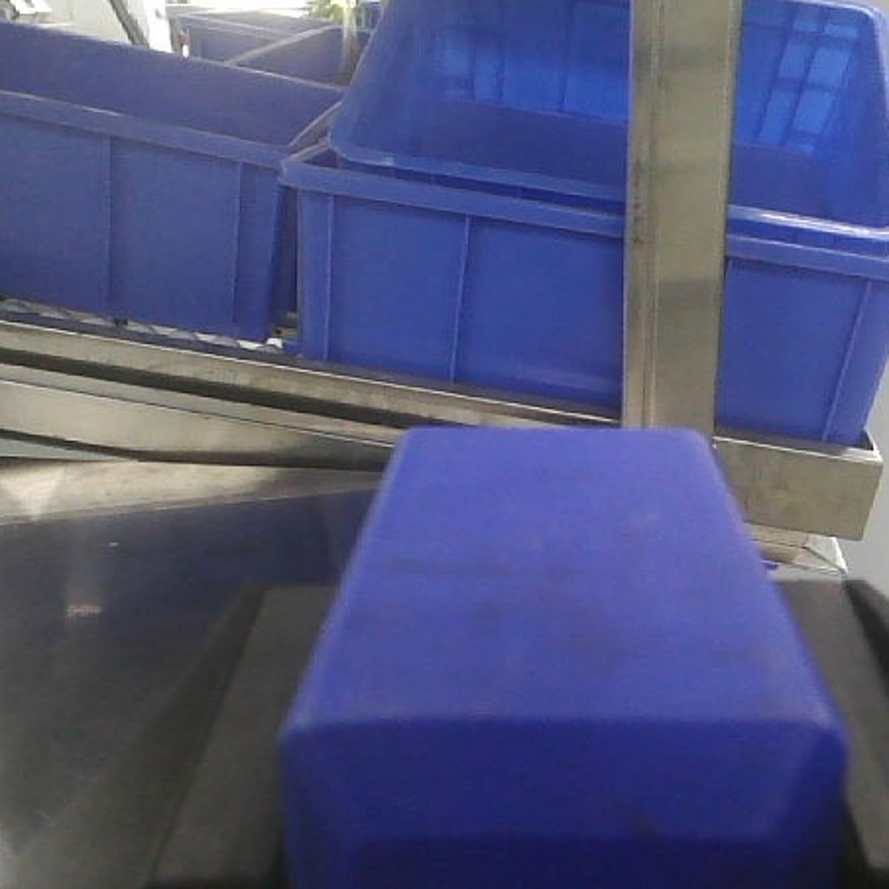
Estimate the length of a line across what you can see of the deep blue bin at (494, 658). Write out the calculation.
True size ≈ 3.9 cm
Opposite edges: (313, 658), (809, 658)
Apparent size = 809 - 313 = 496 px
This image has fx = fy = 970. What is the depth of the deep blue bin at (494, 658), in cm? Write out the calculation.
Distance = focal length * true size / apparent size = 970 * 3.9 / 496 = 7.6 cm
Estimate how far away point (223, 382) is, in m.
0.732
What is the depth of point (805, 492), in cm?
72.8
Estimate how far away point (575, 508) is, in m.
0.098
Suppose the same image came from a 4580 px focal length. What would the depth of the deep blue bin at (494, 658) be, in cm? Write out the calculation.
Distance = focal length * true size / apparent size = 4580 * 3.9 / 496 = 36.0 cm
